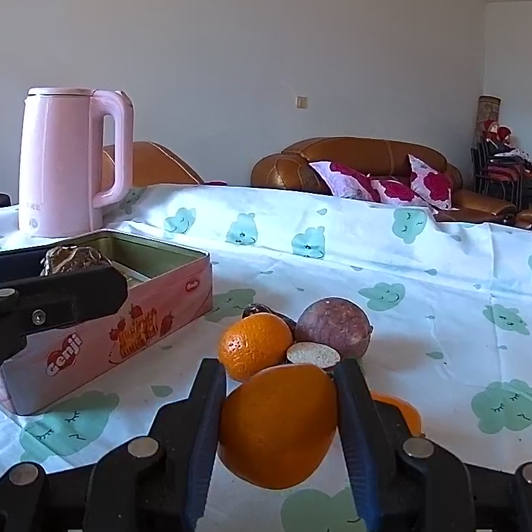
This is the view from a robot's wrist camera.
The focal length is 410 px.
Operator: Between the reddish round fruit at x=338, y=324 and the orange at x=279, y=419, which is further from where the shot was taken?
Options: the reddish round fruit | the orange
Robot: the reddish round fruit
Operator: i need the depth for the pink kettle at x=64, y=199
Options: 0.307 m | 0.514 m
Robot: 0.514 m
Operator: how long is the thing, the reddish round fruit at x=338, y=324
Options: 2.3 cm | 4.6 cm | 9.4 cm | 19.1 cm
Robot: 4.6 cm
